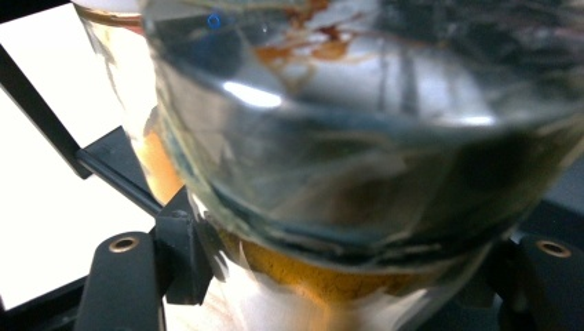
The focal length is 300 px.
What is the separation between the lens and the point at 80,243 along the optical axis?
165 millimetres

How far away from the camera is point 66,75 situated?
28.6 cm

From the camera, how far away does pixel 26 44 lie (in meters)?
0.323

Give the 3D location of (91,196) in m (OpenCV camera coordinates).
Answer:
(-0.126, 0.020, 0.187)

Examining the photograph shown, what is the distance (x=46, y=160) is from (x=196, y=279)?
204mm

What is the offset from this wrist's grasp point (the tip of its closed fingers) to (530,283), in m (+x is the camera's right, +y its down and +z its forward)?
(0.036, 0.015, -0.057)

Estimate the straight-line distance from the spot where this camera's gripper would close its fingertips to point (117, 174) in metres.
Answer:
0.100

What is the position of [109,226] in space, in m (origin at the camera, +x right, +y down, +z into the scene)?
(-0.105, 0.036, 0.172)

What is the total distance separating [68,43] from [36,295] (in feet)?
0.994

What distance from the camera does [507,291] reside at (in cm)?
6.7

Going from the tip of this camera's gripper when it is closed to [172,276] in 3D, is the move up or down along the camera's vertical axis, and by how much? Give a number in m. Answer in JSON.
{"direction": "down", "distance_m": 0.019}

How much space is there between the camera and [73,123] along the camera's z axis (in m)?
0.236

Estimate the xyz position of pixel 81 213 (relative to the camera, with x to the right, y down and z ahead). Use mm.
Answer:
(-126, 29, 179)

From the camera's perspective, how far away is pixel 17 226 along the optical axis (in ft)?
0.562

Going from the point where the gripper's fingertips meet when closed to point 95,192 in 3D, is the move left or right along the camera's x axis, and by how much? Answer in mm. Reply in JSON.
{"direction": "left", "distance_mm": 134}

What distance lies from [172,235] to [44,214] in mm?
162

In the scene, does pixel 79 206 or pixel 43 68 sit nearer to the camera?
pixel 79 206

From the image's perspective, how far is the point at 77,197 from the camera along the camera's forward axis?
18.6 cm

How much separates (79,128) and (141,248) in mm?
221

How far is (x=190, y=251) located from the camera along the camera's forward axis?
0.069m

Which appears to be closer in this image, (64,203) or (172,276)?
(172,276)

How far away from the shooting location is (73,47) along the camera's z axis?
328 mm

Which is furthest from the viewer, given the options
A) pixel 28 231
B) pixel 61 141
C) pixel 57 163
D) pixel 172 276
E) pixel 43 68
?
pixel 43 68

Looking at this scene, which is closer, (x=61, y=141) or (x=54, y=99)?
(x=61, y=141)

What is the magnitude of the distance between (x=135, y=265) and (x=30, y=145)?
229mm

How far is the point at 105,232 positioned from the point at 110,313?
0.481ft

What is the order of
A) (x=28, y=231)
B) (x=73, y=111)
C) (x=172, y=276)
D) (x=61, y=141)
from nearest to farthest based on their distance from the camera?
(x=172, y=276) < (x=61, y=141) < (x=28, y=231) < (x=73, y=111)
